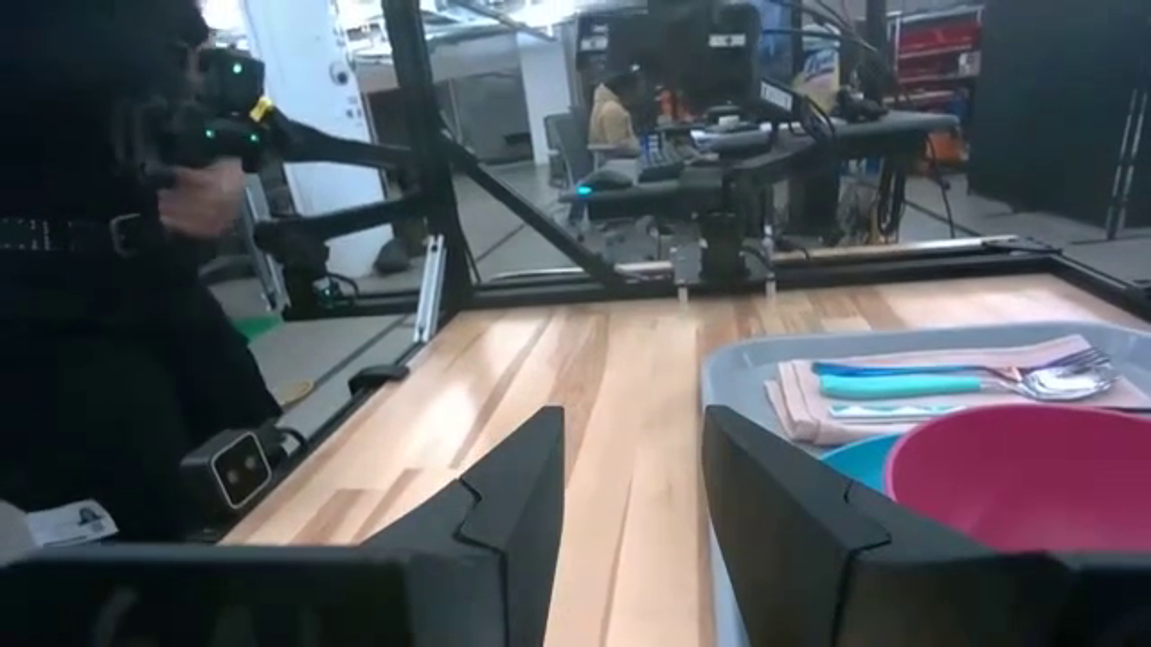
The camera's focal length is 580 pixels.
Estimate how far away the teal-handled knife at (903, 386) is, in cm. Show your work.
True size ≈ 11.5 cm
Edges: (821, 388), (983, 385)
Apparent size = √((983 − 821)² + (388 − 385)²) = 162 px
Distance = focal length × true size / apparent size = 580 × 11.5 / 162 = 41.2 cm
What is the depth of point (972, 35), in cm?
402.9
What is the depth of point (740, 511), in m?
0.086
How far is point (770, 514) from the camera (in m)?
0.076
